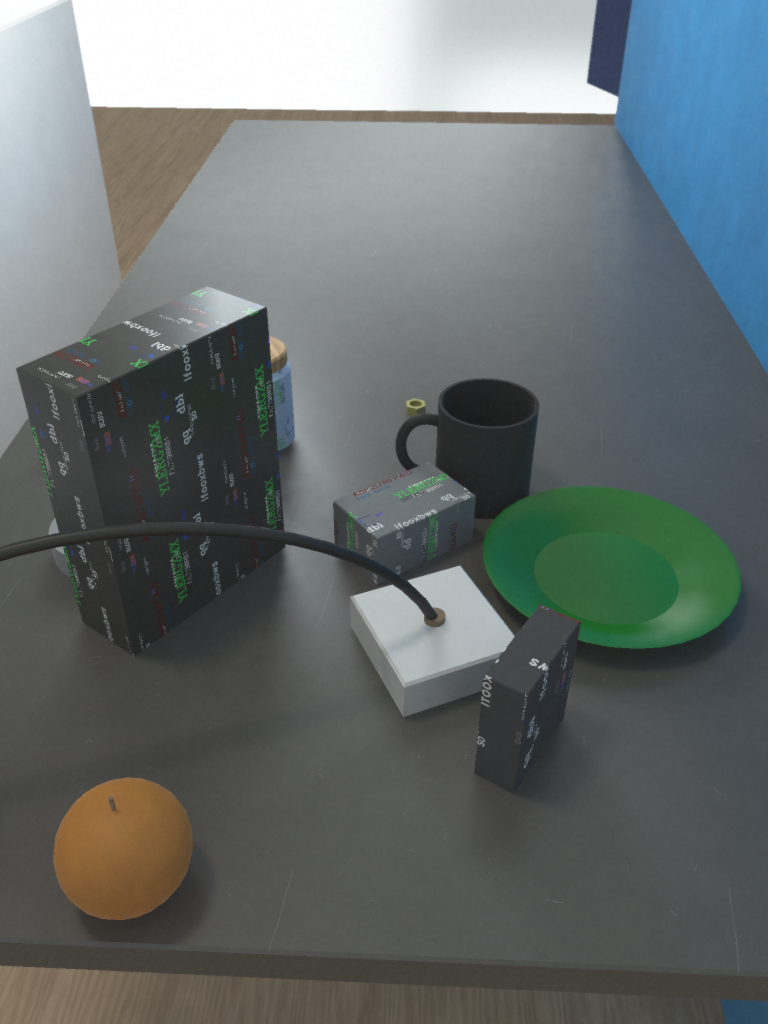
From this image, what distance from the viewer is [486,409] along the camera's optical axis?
33.22 inches

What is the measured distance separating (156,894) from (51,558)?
361 millimetres

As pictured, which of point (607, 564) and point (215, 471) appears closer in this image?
point (215, 471)

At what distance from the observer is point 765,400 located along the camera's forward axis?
3.235ft

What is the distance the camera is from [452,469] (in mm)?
798

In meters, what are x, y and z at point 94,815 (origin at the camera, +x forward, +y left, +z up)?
(0.490, 0.154, -0.162)

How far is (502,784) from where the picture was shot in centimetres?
58.2

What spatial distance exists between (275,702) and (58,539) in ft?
0.67

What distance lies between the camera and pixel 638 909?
1.705 feet

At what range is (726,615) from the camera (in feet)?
2.24

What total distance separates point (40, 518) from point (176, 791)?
335 millimetres

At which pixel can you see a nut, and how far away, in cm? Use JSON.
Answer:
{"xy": [415, 407], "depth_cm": 95.1}

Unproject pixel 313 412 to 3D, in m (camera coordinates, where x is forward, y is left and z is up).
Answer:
(0.963, 0.074, 0.104)

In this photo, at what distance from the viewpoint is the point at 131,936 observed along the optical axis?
0.51 metres

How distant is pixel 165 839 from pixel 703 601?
0.44m

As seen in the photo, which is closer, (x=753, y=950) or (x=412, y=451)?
(x=753, y=950)

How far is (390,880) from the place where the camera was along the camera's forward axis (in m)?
0.53

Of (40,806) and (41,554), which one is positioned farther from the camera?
(41,554)
